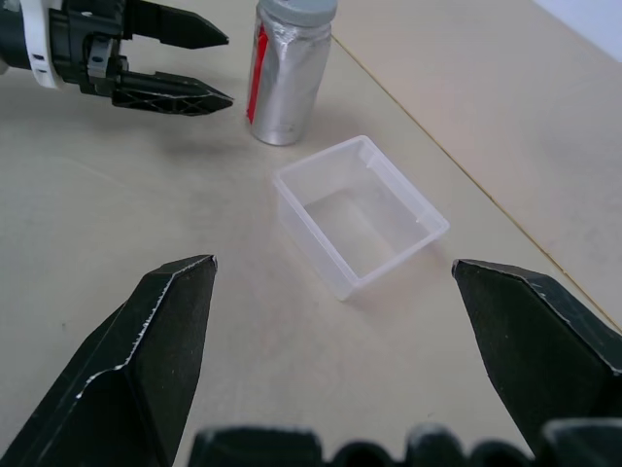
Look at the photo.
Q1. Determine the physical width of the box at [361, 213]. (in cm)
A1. 8.7

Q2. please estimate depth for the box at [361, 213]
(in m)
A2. 0.287

